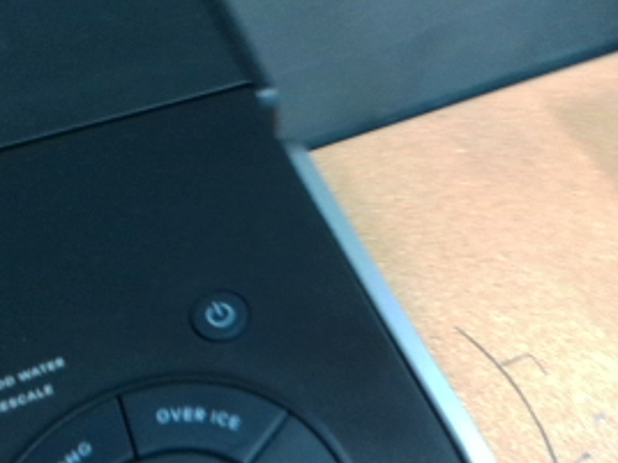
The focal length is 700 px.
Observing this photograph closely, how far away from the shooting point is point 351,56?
560 millimetres

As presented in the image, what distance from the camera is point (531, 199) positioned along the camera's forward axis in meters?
0.56

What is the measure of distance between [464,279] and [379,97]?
0.18 metres

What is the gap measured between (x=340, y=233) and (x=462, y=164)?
44.2cm

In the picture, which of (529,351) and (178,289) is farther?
(529,351)

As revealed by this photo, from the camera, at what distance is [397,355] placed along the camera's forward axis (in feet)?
0.47

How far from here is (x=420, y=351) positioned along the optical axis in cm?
14.5

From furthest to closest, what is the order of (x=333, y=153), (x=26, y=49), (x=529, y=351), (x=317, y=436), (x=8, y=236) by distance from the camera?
(x=333, y=153)
(x=529, y=351)
(x=26, y=49)
(x=8, y=236)
(x=317, y=436)

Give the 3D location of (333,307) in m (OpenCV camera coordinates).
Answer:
(0.005, 0.016, 0.149)

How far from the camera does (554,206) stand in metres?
0.56

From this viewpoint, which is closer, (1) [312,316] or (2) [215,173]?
(1) [312,316]

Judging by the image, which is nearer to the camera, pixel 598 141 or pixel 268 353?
pixel 268 353

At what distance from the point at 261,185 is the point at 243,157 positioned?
1.0 centimetres

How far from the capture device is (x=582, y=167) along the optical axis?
1.922 feet

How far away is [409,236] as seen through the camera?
0.54 m

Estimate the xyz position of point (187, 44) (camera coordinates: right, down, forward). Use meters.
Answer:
(-0.034, -0.052, 0.198)

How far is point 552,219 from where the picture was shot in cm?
55.2

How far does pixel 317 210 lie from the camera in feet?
0.54

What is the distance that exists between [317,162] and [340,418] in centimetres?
45.6

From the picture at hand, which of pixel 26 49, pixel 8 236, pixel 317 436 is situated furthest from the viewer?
pixel 26 49

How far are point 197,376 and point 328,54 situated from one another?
445 mm

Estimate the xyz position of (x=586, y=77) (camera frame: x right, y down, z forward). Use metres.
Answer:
(0.256, -0.142, 0.652)

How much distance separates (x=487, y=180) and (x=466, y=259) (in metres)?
0.08
